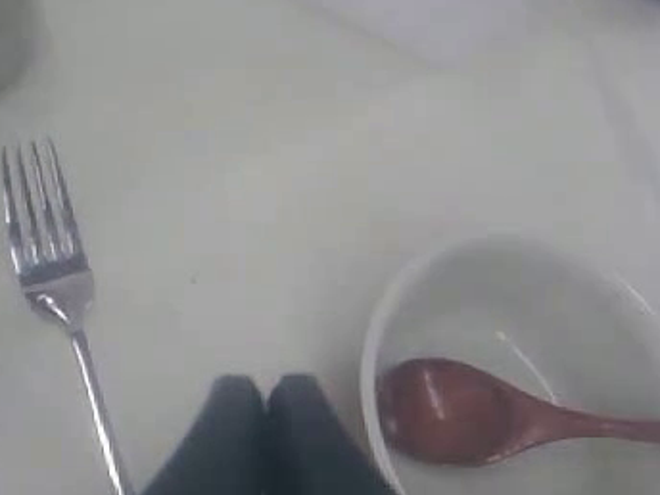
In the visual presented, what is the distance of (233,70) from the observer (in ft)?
1.353

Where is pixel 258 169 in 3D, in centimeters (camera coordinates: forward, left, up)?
(39.5, 3.0, 3.3)

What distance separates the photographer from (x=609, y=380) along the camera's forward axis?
1.216ft

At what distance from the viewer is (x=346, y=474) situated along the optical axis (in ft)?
0.290

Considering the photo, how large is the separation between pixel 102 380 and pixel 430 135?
191 mm

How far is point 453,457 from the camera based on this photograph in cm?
34.7

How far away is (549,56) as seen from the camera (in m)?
0.485

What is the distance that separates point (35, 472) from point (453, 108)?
0.818 ft

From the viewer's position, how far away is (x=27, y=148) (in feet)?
1.185

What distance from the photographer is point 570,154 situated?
46.1cm

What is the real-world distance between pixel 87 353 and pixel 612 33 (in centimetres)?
32.9

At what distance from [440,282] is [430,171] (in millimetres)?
74

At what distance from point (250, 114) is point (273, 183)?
0.034 m

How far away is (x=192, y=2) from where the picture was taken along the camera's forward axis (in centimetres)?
41.9

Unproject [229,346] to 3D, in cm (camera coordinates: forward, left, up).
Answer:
(35.9, 3.8, -3.8)

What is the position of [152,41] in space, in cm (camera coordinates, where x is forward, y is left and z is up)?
(40.3, 7.7, 9.0)

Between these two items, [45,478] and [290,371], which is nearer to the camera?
[45,478]

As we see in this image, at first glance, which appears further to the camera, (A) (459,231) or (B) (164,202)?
(A) (459,231)

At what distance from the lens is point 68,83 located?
0.380 m

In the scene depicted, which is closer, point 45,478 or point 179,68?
point 45,478

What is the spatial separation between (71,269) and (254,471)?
0.269m

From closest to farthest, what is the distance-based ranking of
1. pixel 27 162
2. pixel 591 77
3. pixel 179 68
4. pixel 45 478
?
pixel 45 478 → pixel 27 162 → pixel 179 68 → pixel 591 77

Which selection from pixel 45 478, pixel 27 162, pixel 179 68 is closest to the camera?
pixel 45 478
